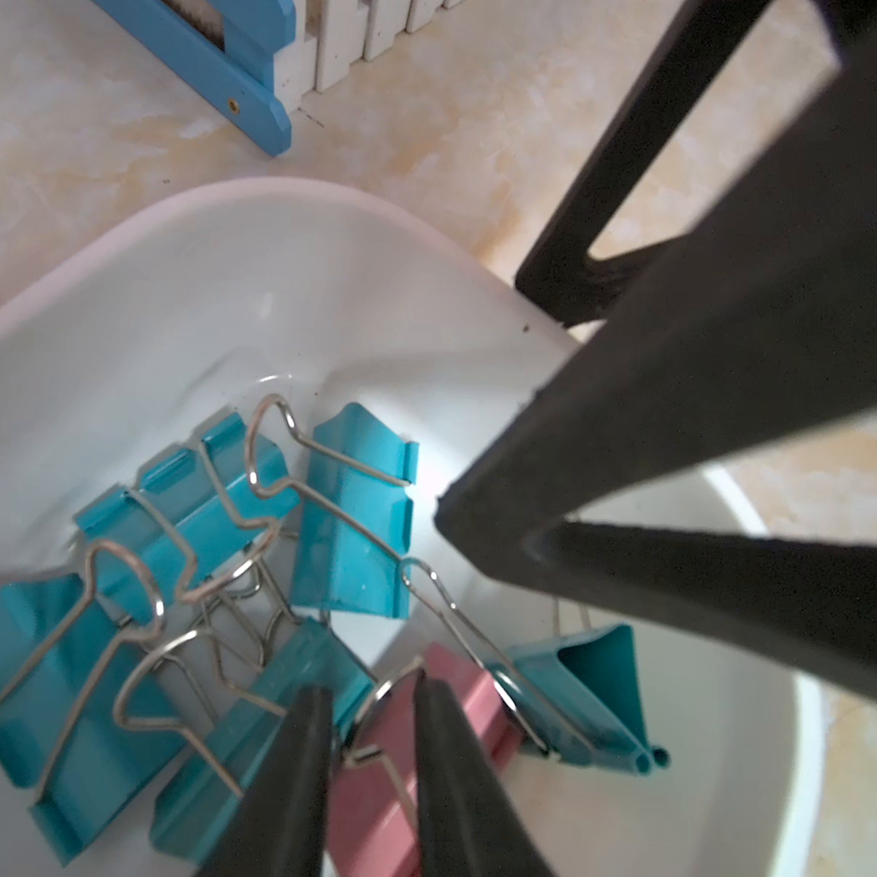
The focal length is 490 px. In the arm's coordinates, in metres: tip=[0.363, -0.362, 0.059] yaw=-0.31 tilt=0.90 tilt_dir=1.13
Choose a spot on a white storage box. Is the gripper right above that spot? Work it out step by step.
White storage box: pixel (190, 252)
Going straight down, the gripper lands at: (352, 705)
Gap right in the image ≈ -0.044 m
Gap up in the image ≈ 0.088 m
Image right, in the arm's axes = (cos(yaw), sin(yaw)) = (cos(-0.31), sin(-0.31)) = (0.952, -0.305)
Image up, in the arm's axes = (-sin(yaw), cos(yaw)) = (0.305, 0.952)
Move = gap right × image right + gap up × image up = -0.044 × (0.952, -0.305) + 0.088 × (0.305, 0.952) = (-0.015, 0.097) m
Target = tip + move = (0.363, -0.362) + (-0.015, 0.097) = (0.348, -0.265) m
Distance to move = √((-0.015)² + 0.097²) = 0.098 m
Lined up (within 0.02 m)? 0.098 ≥ 0.02, so no
